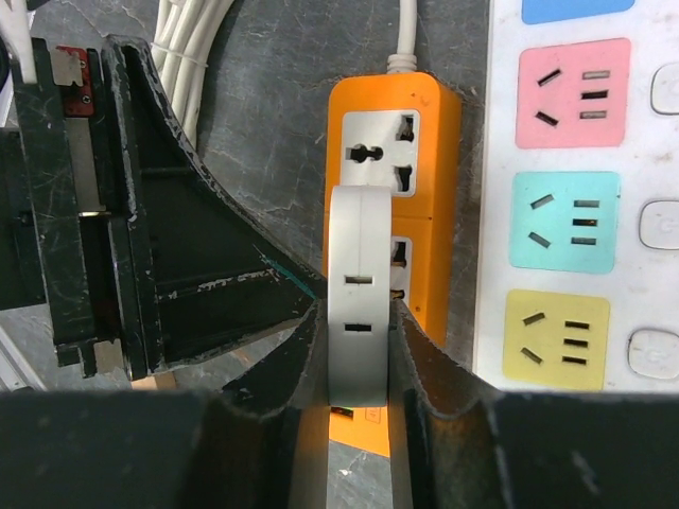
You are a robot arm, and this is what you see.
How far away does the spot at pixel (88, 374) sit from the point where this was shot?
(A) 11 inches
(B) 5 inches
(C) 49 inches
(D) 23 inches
B
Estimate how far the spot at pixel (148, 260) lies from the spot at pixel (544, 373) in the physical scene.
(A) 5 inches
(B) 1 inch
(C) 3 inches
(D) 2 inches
A
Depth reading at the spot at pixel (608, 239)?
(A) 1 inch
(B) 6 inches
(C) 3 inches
B
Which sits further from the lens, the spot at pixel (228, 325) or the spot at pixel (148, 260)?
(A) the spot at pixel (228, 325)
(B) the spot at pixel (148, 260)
A
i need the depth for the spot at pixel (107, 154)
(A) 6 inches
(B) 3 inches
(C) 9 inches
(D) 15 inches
A
